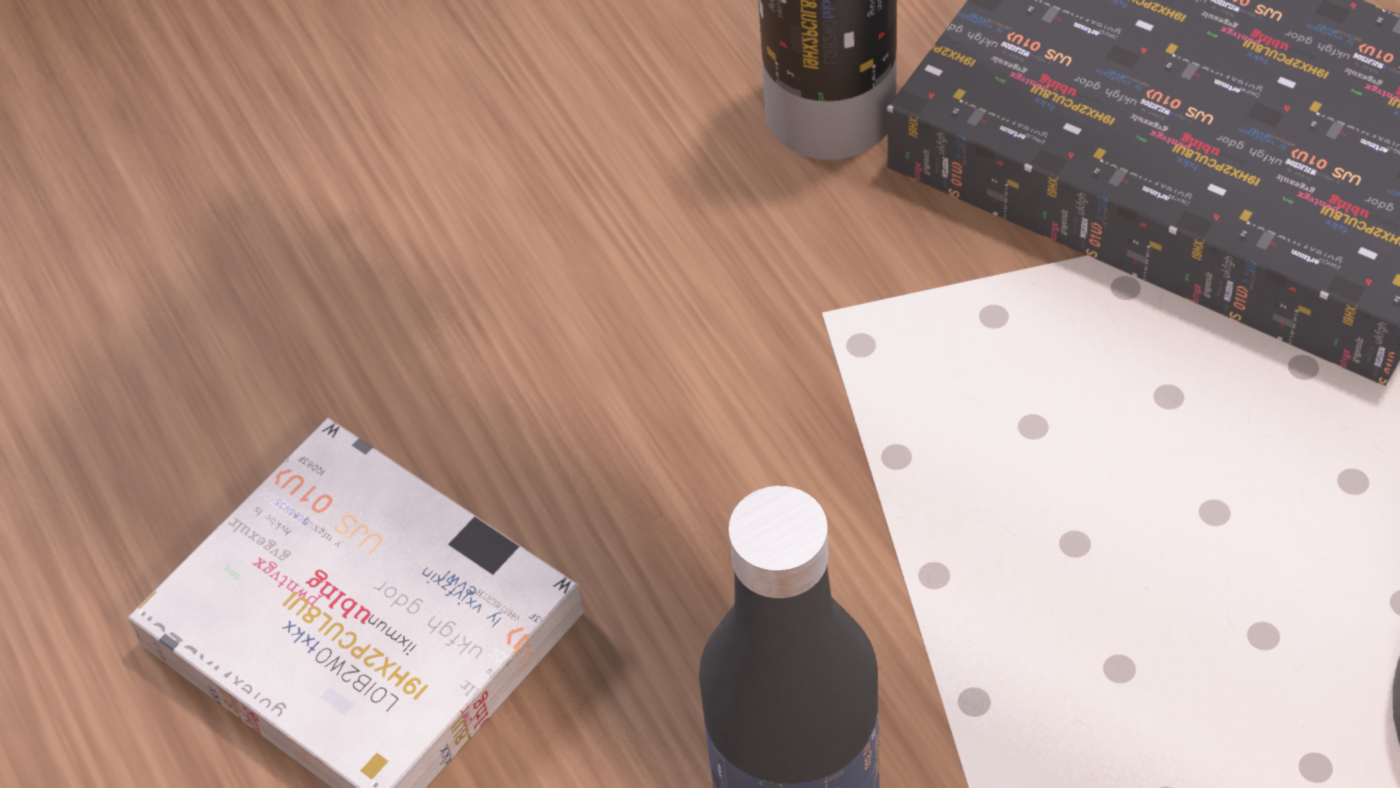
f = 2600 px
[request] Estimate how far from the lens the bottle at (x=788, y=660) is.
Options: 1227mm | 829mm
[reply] 829mm
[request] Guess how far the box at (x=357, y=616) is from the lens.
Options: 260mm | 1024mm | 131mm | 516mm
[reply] 1024mm
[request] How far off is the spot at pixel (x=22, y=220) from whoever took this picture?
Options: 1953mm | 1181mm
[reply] 1181mm
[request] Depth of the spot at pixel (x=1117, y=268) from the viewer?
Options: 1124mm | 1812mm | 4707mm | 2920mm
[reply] 1124mm
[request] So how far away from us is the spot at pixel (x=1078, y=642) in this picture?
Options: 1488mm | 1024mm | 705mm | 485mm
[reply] 1024mm
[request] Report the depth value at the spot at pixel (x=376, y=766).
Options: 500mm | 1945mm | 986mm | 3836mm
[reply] 986mm
